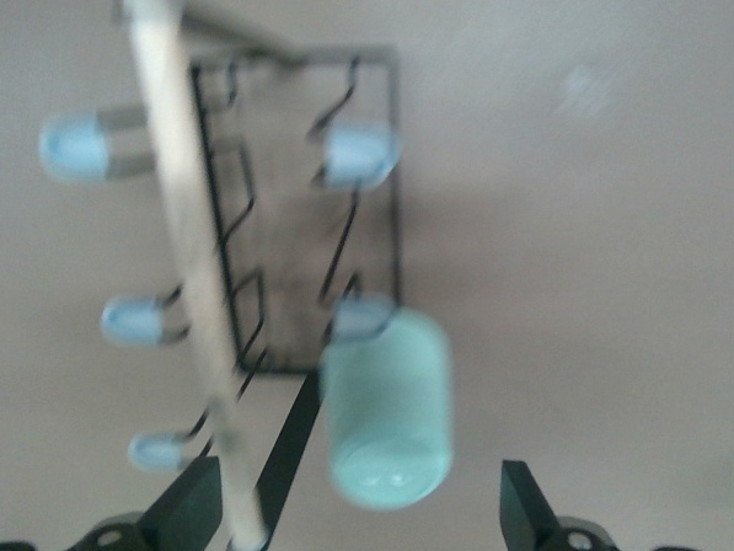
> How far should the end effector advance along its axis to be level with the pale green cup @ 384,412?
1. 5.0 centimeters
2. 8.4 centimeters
1
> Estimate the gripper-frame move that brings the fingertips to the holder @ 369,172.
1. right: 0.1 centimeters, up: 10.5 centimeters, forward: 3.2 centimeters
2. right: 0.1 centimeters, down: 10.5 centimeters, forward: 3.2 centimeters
1
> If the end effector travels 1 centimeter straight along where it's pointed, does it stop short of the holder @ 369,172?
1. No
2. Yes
2
